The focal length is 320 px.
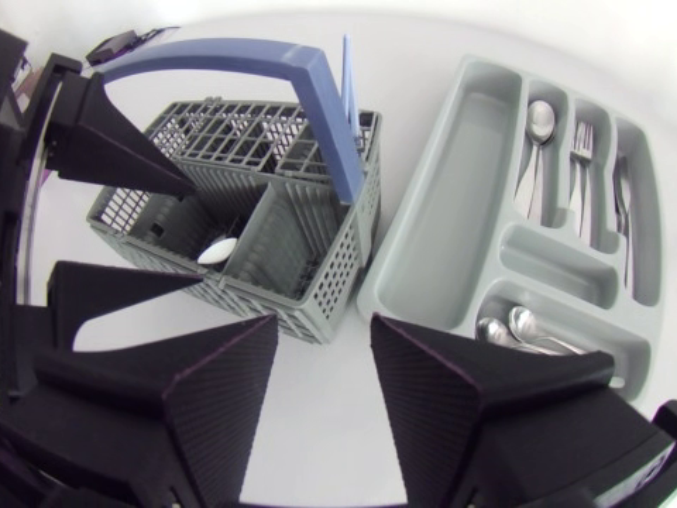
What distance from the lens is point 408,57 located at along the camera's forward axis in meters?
0.44

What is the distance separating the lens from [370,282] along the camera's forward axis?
0.24 meters

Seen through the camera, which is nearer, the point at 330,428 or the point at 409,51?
the point at 330,428

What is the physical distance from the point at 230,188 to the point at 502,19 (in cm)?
63.0

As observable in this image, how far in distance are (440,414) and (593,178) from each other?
14.83 inches

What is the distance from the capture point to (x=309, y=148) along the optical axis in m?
0.20

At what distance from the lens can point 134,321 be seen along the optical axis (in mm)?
296

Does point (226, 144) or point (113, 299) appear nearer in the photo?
point (113, 299)

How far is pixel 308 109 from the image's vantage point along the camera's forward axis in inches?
4.89

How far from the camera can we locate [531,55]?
42.5cm

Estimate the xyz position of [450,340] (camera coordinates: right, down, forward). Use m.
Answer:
(0.032, 0.025, 0.085)

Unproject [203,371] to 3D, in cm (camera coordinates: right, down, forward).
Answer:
(-3.0, 2.7, 6.5)

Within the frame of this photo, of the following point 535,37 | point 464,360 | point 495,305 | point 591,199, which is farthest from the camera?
point 535,37

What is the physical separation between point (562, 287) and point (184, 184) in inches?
11.97

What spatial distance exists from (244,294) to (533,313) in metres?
0.23

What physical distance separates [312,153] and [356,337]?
0.15m

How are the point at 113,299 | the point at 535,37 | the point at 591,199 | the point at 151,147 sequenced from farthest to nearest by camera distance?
the point at 535,37 > the point at 591,199 > the point at 151,147 > the point at 113,299

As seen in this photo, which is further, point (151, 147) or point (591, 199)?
point (591, 199)

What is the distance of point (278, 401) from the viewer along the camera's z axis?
0.25 metres

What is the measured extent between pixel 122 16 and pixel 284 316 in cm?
128.7

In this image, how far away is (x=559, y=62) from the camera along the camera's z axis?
0.41 meters

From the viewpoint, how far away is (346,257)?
202 millimetres

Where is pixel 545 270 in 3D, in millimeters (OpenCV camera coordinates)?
(185, 17, 245)
